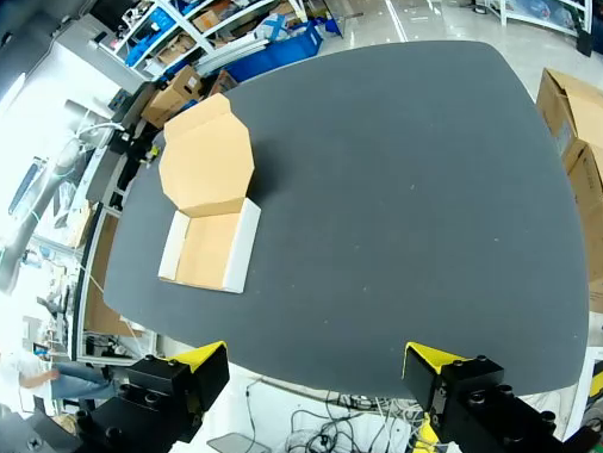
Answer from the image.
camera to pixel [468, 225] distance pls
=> 26.1 cm
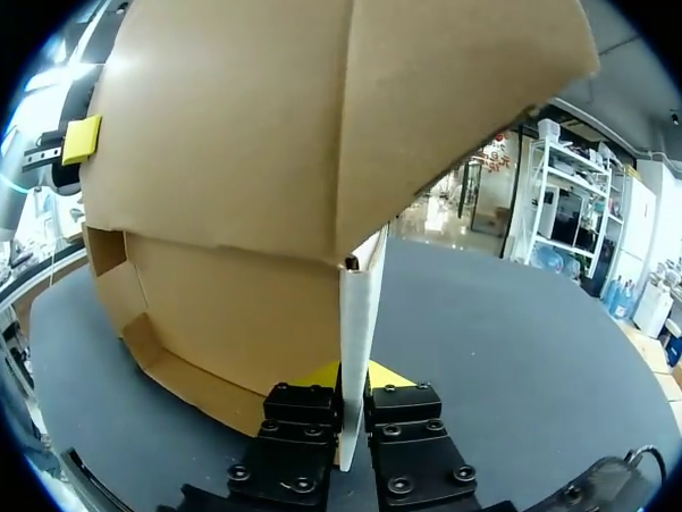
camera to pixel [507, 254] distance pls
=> 284.0 cm
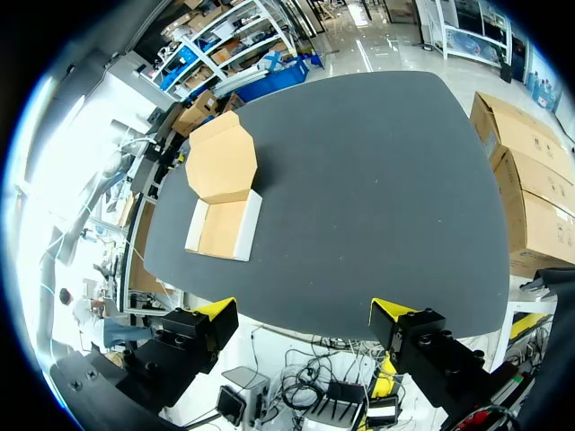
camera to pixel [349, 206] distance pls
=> 32.3 cm
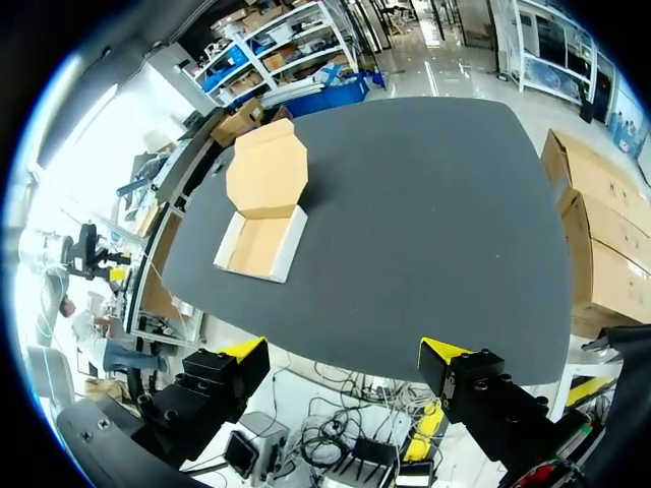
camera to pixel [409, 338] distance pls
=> 27.0 cm
